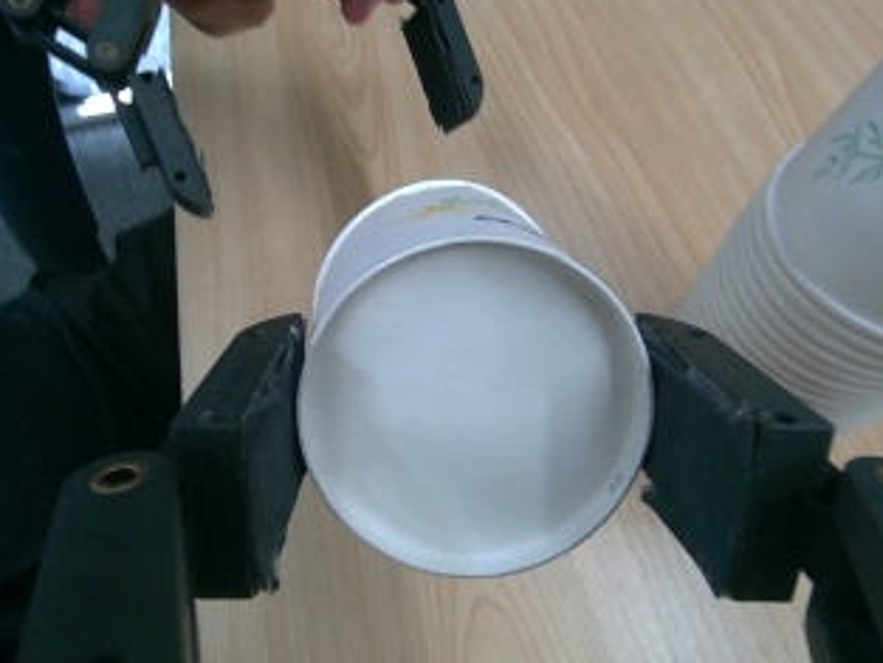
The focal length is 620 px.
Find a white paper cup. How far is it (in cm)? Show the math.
Pixel: (475, 390)
Edge pixels: (344, 519), (575, 263)
Size in the image = √((575 − 344)² + (519 − 263)²) = 345 px
True size ≈ 4.9 cm
Depth = focal length × true size ÷ size in the image = 620 × 4.9 ÷ 345 = 8.8 cm
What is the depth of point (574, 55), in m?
0.344
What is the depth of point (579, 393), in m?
0.089
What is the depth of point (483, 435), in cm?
9.0
